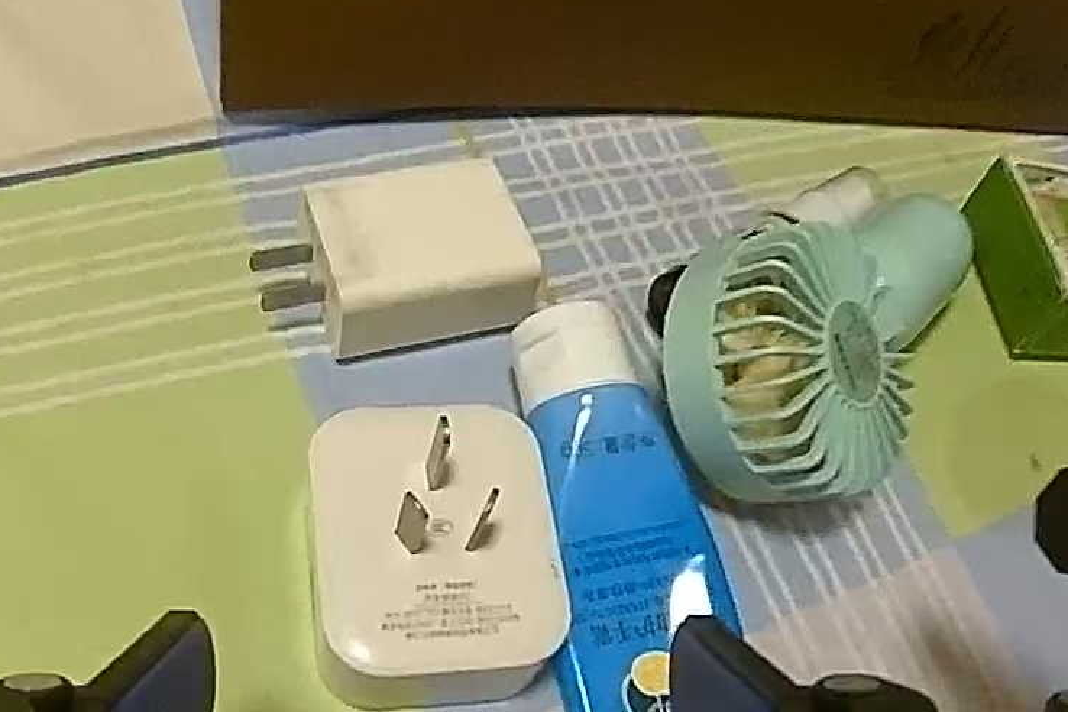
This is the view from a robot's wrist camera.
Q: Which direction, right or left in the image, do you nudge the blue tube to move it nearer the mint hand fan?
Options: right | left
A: right
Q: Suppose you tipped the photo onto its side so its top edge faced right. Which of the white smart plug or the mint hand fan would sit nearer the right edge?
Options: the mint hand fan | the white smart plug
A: the mint hand fan
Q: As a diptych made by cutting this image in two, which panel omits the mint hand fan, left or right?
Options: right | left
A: left
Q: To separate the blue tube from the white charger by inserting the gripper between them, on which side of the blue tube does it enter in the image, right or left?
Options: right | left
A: left
